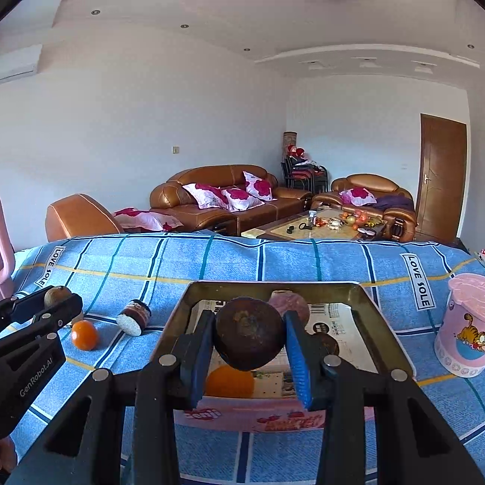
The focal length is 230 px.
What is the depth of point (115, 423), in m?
0.050
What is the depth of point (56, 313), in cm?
11.6
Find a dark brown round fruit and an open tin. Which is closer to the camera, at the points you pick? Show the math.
Dark brown round fruit: at (249, 336), depth ≈ 10.0 cm
Open tin: at (375, 321), depth ≈ 20.0 cm
Comparison: 10.0 < 20.0
Closer to the camera: dark brown round fruit
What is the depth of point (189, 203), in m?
2.290
